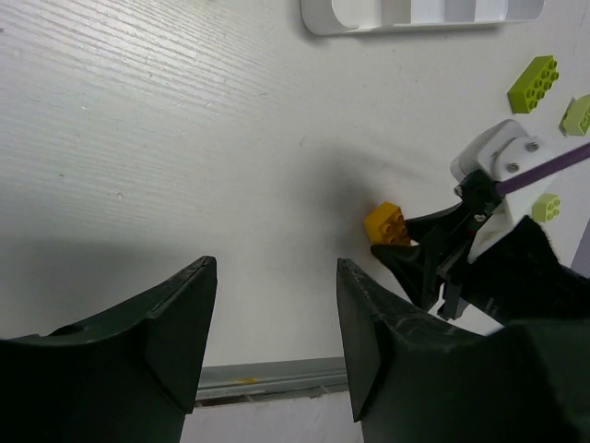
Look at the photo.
1. Taking depth into account, what's the distance between the orange-yellow brick near [383, 223] and the lime green lego near [529, 89]? Report lengths in centimetres. Digits only.
25.5
2. Give me the width of the lime green lego near [529, 89], please. Report lengths in centimetres. Digits only.
3.5
3. How wide is the orange-yellow brick near [383, 223] from the gripper's point of view? Report lengths in centimetres. Digits only.
3.6
4. What's the camera's distance to the orange-yellow brick near [383, 223]? Report lengths in centimetres. Digits only.
33.1
5. Which has the larger distance to the camera, the lime green lego near [529, 89] or the white tray near [326, 17]?
lime green lego
